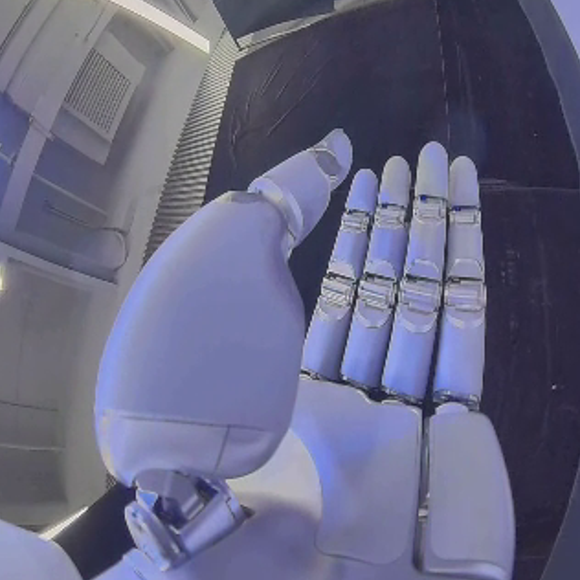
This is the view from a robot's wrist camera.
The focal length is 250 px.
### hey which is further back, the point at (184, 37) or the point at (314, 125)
point at (184, 37)

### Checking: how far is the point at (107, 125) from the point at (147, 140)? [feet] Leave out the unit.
1.1

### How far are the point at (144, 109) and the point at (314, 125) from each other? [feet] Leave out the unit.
5.0

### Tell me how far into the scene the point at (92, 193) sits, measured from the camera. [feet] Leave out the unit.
4.6

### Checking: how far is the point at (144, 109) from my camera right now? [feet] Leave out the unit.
4.9

